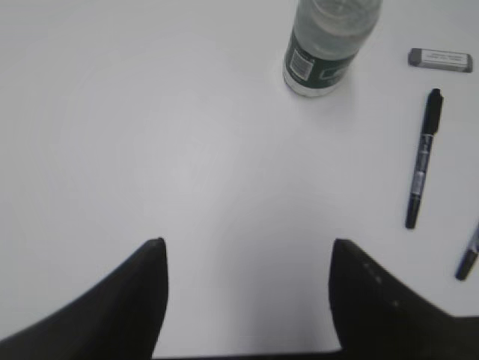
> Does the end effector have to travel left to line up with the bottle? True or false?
False.
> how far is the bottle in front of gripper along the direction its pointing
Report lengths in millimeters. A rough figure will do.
170 millimetres.
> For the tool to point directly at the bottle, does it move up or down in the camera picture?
Up.
